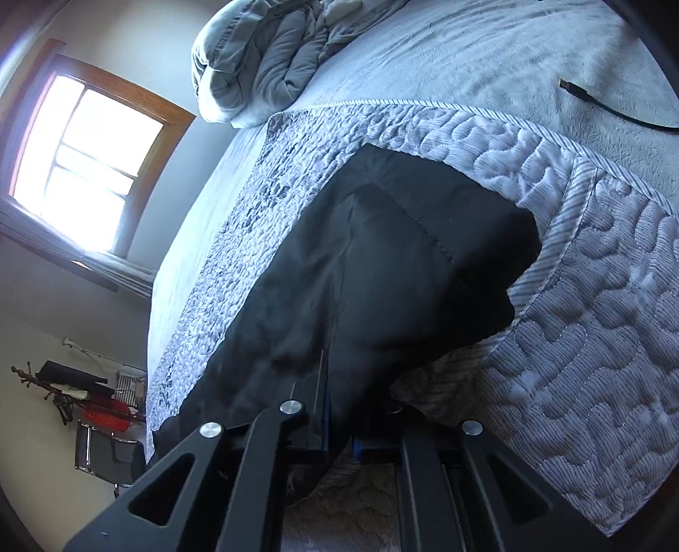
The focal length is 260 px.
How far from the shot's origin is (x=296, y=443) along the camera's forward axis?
6.5 cm

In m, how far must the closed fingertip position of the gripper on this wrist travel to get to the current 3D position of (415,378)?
0.051

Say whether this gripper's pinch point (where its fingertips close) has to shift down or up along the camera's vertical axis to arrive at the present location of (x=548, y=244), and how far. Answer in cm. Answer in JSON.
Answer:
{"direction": "up", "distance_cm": 6.0}

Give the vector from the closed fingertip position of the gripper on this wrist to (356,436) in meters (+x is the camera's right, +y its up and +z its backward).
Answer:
(0.004, -0.008, 0.060)

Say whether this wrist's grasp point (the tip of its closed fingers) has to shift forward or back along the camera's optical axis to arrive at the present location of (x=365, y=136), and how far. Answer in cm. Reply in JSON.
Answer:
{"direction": "forward", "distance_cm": 12.3}

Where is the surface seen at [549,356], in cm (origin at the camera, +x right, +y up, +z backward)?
(10.4, -3.3, -9.5)

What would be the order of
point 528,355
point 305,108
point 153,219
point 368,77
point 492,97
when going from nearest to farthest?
1. point 528,355
2. point 492,97
3. point 368,77
4. point 305,108
5. point 153,219

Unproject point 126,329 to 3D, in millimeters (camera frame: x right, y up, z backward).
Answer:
(-2147, -406, -1953)

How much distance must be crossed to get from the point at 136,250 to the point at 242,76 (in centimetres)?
180.6

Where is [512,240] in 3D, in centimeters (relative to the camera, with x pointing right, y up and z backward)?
(5.2, 1.5, -6.5)

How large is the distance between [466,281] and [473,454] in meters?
0.049

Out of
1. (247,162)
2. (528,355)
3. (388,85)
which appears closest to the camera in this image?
(528,355)

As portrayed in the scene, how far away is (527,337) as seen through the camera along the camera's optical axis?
0.106m

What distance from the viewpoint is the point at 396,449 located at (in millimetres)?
64

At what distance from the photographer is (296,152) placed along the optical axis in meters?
0.408

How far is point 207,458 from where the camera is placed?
2.00 inches

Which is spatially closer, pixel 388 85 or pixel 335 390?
pixel 335 390

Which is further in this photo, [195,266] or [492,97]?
[195,266]

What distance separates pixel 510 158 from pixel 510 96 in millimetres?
85

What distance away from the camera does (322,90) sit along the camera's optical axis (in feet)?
1.514

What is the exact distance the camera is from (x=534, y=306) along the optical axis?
10.7 cm

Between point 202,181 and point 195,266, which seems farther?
point 202,181

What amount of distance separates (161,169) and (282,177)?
6.017 ft

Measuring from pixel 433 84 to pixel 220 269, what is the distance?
1.664 feet

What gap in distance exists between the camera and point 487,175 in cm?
13.7

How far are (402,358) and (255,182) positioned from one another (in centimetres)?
56.9

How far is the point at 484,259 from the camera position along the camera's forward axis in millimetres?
67
